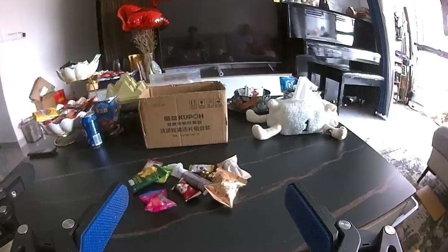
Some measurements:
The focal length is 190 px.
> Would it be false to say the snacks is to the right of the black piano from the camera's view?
Yes
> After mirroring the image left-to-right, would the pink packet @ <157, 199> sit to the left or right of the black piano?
Right
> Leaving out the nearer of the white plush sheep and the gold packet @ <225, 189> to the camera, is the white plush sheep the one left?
Yes
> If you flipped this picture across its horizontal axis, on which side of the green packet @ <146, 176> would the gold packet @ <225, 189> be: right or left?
Right
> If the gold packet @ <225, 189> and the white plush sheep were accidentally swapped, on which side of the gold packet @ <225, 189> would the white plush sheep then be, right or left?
Left
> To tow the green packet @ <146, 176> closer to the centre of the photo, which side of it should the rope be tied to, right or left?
Right
